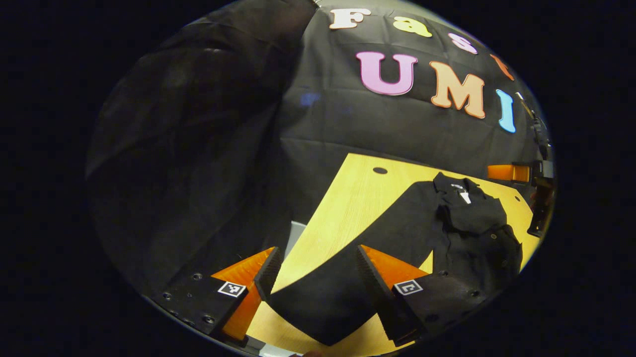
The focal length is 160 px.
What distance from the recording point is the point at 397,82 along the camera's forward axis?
1.767 feet

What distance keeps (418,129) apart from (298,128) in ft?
2.051

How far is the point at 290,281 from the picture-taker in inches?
6.82

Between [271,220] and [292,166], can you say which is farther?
[292,166]

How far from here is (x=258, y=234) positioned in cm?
64.4

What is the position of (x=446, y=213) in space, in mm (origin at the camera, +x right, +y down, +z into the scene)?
(278, 83, 248)

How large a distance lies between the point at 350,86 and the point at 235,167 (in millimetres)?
674

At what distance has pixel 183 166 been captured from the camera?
0.901 ft

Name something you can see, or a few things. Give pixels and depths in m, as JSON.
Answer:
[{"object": "long dark sleeve", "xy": [328, 298], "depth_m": 0.151}]

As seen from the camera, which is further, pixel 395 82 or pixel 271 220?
pixel 271 220

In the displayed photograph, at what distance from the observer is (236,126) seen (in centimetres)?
44.7

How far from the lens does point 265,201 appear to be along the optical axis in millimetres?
716

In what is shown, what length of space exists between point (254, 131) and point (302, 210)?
2.391 feet

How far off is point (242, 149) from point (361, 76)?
2.205ft

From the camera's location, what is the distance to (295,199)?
1.060 metres

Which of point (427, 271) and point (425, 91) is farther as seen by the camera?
point (425, 91)

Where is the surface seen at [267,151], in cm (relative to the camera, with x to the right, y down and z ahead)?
(-23.6, -15.0, 69.7)

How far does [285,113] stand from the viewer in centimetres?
78.8
